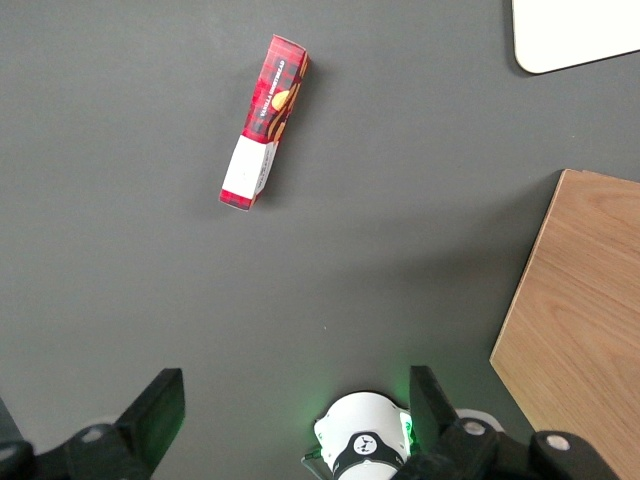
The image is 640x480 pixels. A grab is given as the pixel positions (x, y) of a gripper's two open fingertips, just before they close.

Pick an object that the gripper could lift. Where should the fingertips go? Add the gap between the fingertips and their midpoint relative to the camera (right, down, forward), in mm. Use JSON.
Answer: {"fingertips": [[232, 118], [287, 139]], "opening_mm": 74, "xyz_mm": [-80, -149, 497]}

